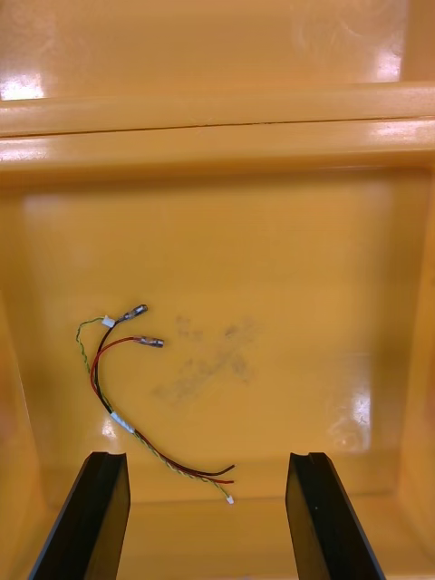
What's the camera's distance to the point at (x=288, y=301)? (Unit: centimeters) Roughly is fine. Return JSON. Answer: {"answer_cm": 26}
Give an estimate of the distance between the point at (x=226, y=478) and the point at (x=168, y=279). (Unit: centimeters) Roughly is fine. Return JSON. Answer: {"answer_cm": 18}
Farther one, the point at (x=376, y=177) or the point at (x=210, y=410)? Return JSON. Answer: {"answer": "point at (x=210, y=410)"}
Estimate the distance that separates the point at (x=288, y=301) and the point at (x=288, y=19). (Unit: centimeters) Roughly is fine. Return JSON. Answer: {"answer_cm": 18}
